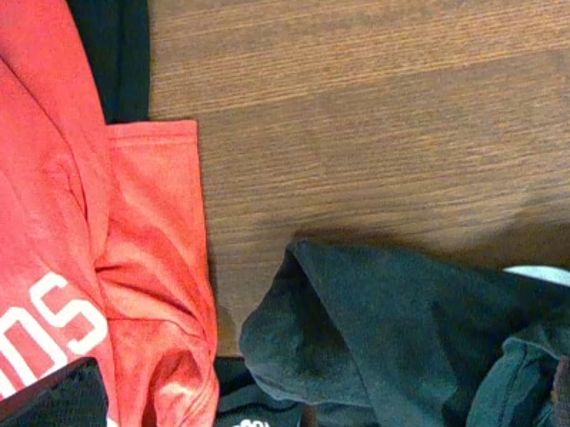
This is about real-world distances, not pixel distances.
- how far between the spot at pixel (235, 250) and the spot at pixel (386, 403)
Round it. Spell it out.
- Thirteen centimetres.
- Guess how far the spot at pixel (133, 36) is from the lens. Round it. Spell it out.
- Thirty-one centimetres.
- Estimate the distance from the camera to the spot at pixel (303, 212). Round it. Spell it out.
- Thirty centimetres.
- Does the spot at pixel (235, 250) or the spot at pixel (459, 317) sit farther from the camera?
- The spot at pixel (235, 250).
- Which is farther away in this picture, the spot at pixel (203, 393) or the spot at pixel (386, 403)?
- The spot at pixel (203, 393).
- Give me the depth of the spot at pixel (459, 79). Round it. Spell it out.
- Twenty-eight centimetres.
